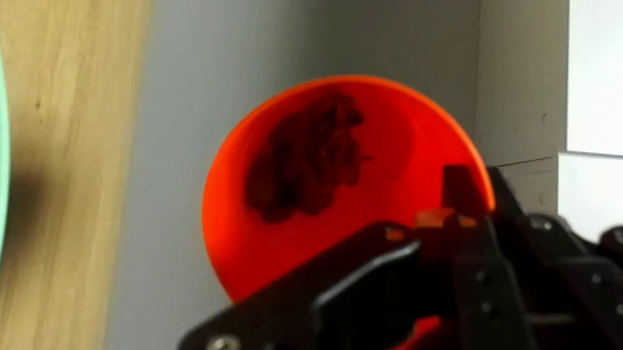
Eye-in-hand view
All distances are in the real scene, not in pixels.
direct distance the point at (195, 237)–the point at (214, 70):
0.236 meters
true distance the point at (589, 102) to the point at (119, 342):
0.661 meters
the point at (507, 318) z distance from camera:
0.085 meters
depth to the point at (503, 277):
0.096 meters
viewer distance to the point at (589, 102):
0.518 meters
camera-to-point at (214, 70) distance:
0.755 meters
distance camera to the point at (195, 237):
0.754 meters
